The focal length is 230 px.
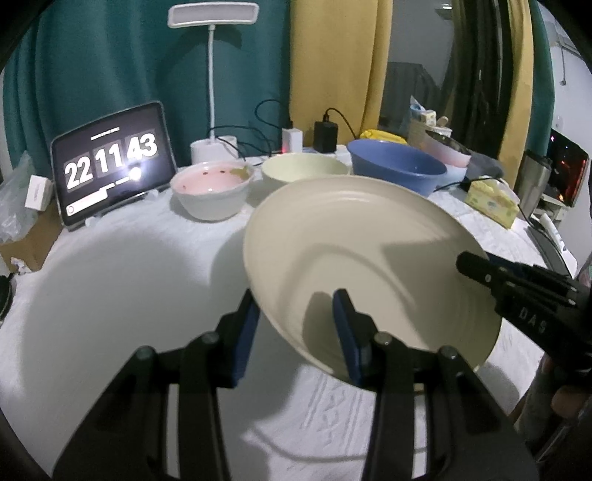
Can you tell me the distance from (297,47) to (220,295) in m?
0.46

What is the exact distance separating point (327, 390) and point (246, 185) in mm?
235

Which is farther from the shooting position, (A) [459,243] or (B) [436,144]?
(B) [436,144]

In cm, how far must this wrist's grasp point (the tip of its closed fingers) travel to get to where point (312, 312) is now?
1.4

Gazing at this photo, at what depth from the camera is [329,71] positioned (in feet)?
1.25

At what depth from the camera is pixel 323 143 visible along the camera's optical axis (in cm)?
44.5

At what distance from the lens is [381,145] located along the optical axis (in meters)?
0.36

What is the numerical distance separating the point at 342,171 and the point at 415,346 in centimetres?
24.8

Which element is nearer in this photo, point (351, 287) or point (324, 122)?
point (351, 287)

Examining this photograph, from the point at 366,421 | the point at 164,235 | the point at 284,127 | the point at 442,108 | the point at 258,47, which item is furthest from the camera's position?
the point at 442,108

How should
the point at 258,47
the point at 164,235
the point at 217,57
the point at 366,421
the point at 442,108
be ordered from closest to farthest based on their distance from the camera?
the point at 366,421
the point at 164,235
the point at 217,57
the point at 258,47
the point at 442,108

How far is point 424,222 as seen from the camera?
191 mm

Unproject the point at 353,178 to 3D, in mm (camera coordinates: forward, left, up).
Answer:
(203, -55, 57)

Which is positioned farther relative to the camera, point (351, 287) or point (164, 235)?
point (164, 235)

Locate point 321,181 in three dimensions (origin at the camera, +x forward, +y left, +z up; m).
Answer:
(0.197, -0.024, 0.051)

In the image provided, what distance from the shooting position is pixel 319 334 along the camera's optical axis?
11.8cm

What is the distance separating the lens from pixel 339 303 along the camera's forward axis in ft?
0.35

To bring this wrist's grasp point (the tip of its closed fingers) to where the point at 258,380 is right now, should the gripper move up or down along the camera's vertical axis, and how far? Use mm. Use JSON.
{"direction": "down", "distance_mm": 69}

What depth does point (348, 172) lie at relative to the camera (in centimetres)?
28.1

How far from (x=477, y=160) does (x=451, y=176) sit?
0.21 m

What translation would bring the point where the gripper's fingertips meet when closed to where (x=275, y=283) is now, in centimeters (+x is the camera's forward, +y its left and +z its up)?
(0.3, 1.1, 0.8)

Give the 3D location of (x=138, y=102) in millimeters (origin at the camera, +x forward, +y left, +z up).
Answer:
(319, 320, 280)

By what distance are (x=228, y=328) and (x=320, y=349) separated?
0.05 metres

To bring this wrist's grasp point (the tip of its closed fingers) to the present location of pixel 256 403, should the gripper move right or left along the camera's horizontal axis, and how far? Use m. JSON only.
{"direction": "left", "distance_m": 0.026}

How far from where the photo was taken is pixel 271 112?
442 millimetres

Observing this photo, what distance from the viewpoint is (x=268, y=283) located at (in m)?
0.13

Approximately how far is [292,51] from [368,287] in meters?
0.46
